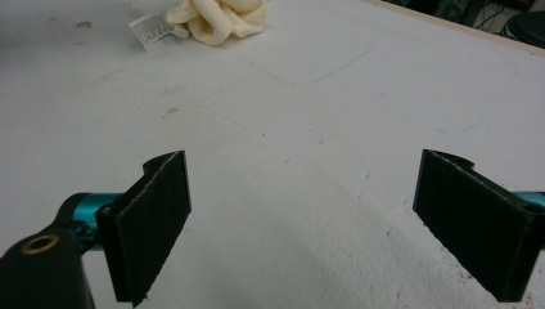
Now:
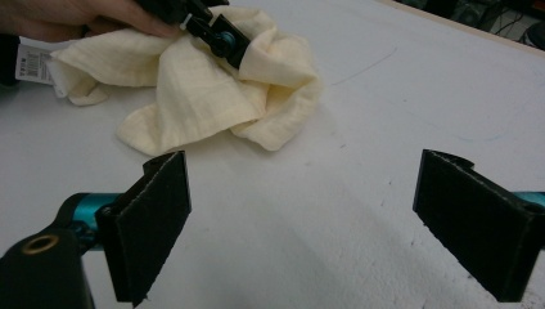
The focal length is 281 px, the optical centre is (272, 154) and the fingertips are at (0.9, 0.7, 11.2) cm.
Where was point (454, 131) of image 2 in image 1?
[430, 123]
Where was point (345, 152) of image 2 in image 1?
[322, 148]
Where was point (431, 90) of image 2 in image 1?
[408, 84]
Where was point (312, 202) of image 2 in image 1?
[291, 198]
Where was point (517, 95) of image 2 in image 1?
[492, 86]
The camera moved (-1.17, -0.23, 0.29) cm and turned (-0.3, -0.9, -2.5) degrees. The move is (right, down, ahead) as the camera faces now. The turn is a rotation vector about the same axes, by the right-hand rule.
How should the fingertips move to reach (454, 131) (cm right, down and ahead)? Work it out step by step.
Same point in image 1: (430, 123)
Lens distortion: small
Without the rotation = (430, 123) rotated by (0.3, 0.9, 2.5) degrees = (437, 128)
Parallax in x = 437 − 454 = -17 px
Pixels from centre = 437 − 272 = 165 px
Depth = (focal length × move right − pixels from centre × move ahead) / parallax = (281 × (-1.17) − 165 × 0.29) / (-17) = (-328.77 − 47.85) / (-17) = -376.62 / (-17) = 22.2 cm
Right of the camera ≈ 14.6 cm
Down from the camera ≈ -1.8 cm
Offset = (right, down, depth) − fingertips = (14.6, -1.8, 22.2) − (0.9, 0.7, 11.2) = (13.7, -2.5, 11.0) cm
Between the fingers? no
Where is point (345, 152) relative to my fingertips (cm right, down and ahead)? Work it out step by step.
Same point in image 1: (322, 148)
Lens distortion: small
Without the rotation = (322, 148) rotated by (0.3, 0.9, 2.5) degrees = (327, 149)
Parallax in x = 327 − 345 = -18 px
Pixels from centre = 327 − 272 = 55 px
Depth = (focal length × move right − pixels from centre × move ahead) / parallax = (281 × (-1.17) − 55 × 0.29) / (-18) = (-328.77 − 15.95) / (-18) = -344.72 / (-18) = 19.2 cm
Right of the camera = (x − centre x) × depth / focal length = (345 − 272) × 19.2 / 281 = 5.0 cm
Down from the camera = (y − centre y) × depth / focal length = (152 − 154) × 19.2 / 281 = -0.1 cm
Offset = (right, down, depth) − fingertips = (5.0, -0.1, 19.2) − (0.9, 0.7, 11.2) = (4.1, -0.8, 8.0) cm
Between the fingers? no
